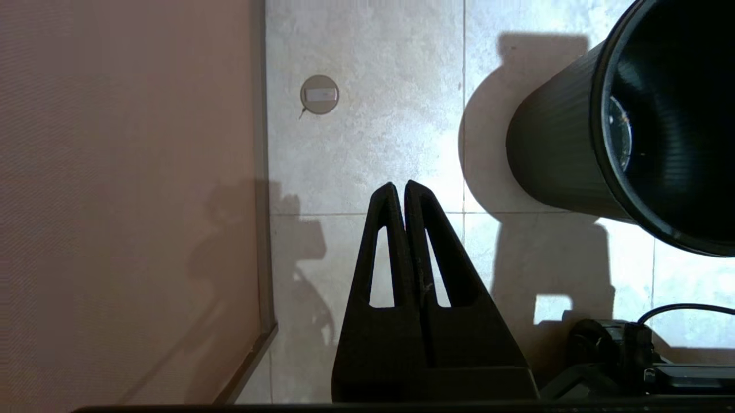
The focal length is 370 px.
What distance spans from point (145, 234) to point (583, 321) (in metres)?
0.577

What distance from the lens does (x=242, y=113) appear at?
1.561ft

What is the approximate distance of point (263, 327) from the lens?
563mm

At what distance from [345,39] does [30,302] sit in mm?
514

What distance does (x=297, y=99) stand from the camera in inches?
22.75

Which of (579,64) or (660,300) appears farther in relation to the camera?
(660,300)

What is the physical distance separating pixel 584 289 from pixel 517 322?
12.0 centimetres

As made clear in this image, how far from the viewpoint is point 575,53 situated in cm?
58.2

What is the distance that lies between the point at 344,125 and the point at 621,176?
1.249 ft

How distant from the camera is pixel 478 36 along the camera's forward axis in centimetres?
57.7

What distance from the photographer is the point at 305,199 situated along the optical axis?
0.592 metres

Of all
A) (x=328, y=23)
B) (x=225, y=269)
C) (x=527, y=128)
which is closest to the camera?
(x=225, y=269)

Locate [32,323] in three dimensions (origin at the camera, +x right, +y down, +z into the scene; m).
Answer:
(-0.164, 0.054, 0.186)

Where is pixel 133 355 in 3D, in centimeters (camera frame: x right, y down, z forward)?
(-16.3, 10.0, 26.5)

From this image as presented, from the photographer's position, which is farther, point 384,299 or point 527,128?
point 384,299

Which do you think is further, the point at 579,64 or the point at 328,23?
the point at 328,23

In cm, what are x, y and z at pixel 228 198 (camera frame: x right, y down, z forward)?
(-15.9, -1.7, 43.7)

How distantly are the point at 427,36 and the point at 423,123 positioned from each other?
5.17 inches

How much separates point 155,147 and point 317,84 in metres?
0.331

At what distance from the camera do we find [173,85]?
32.2cm

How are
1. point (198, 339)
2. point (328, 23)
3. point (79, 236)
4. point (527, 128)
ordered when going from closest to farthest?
point (79, 236) → point (198, 339) → point (527, 128) → point (328, 23)

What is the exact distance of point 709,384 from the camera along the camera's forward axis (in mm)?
380

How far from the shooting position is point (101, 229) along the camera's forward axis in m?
0.235
